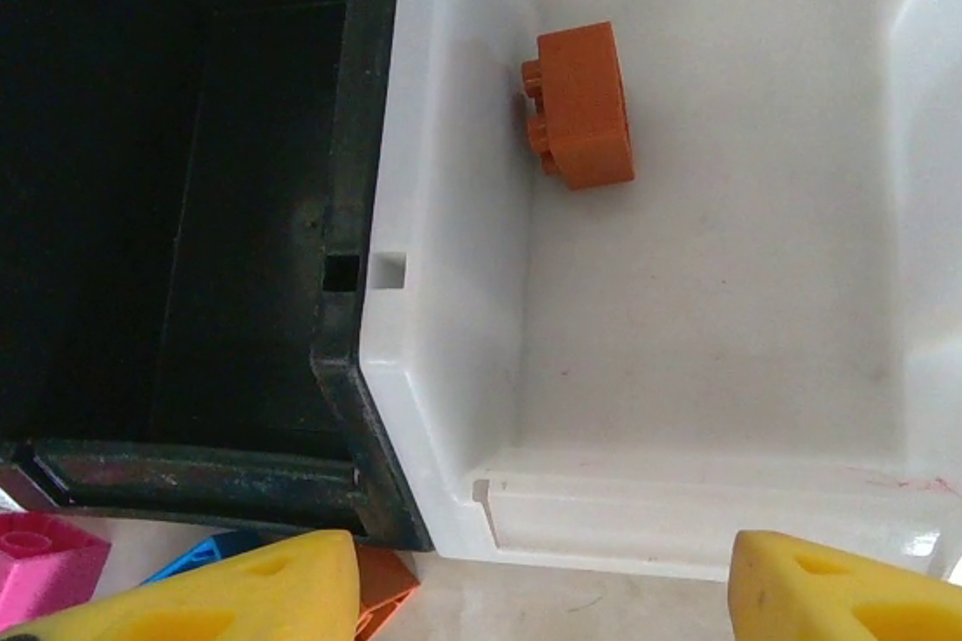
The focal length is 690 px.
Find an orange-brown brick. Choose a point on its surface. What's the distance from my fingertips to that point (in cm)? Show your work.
Where the fingertips would meet: at (544, 566), depth ≈ 9.3 cm
Orange-brown brick: at (580, 143), depth ≈ 16.9 cm
Ahead = object depth - fingertip depth = 16.9 - 9.3 = 7.6 cm
Right of the fingertips ≈ 0.9 cm
Down from the fingertips ≈ -7.6 cm
Distance = sqrt(ahead^2 + right^2 + down^2) = sqrt(7.6^2 + 0.9^2 + (-7.6)^2) = 10.8 cm
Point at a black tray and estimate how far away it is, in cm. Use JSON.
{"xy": [186, 39], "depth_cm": 22.7}
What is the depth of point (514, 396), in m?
0.184
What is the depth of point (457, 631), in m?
0.186
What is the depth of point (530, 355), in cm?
19.1
